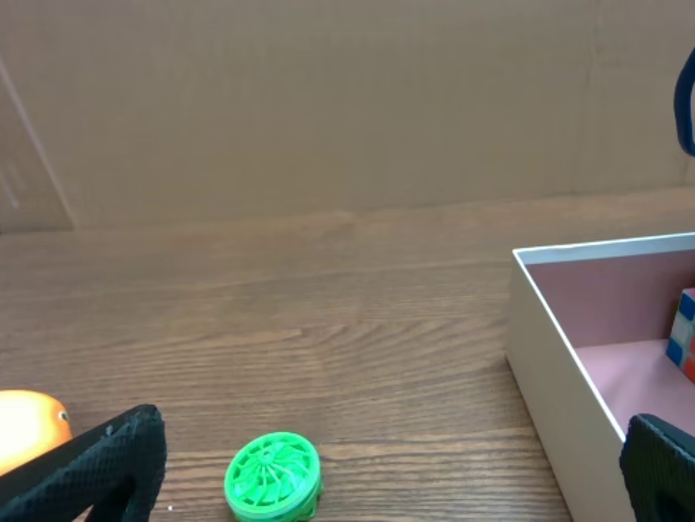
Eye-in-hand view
how far from the container seen at (548, 379) are the gripper tips right now
Answer in centimetres.
Answer:
18.5
